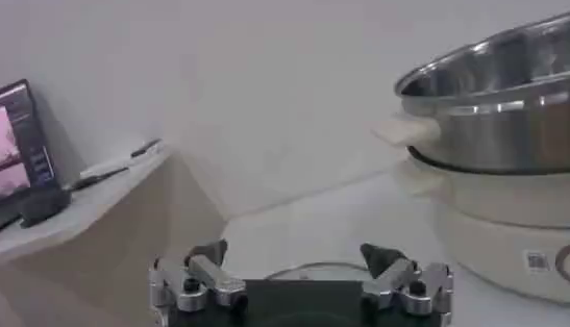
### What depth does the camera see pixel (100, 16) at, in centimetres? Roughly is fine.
67 cm from the camera.

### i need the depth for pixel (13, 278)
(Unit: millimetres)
902 mm, roughly.

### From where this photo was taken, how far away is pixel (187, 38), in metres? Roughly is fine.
Somewhere near 0.67 m.

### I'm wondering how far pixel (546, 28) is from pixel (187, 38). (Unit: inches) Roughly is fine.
Around 23 in.

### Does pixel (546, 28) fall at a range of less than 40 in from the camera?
yes

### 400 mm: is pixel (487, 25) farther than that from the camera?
yes

